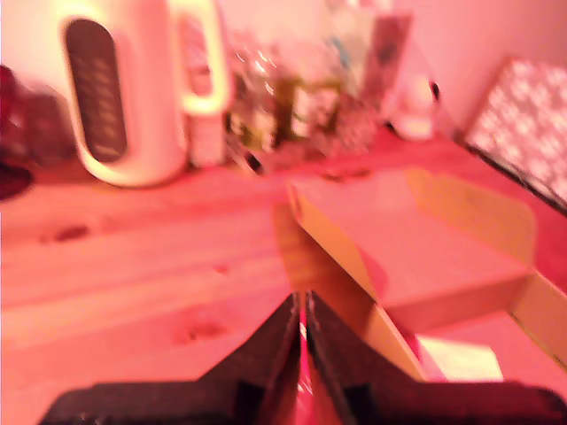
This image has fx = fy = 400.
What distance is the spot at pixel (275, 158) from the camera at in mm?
roughly 661 mm
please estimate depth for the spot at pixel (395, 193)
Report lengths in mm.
roughly 591 mm
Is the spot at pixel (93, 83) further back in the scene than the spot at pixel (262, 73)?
no
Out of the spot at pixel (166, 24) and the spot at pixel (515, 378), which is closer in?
the spot at pixel (515, 378)
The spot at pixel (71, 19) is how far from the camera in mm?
roughly 404 mm
